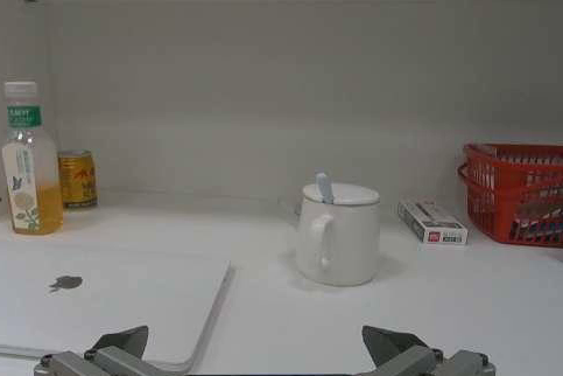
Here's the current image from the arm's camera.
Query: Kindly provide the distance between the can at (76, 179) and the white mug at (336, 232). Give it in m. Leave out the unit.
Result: 0.436
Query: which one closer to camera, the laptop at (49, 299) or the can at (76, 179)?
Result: laptop
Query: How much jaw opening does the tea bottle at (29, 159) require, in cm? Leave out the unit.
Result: 6.9
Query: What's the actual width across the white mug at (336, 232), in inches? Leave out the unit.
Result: 3.5
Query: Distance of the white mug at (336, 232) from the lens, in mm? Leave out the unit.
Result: 477
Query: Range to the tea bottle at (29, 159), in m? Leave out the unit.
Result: 0.595
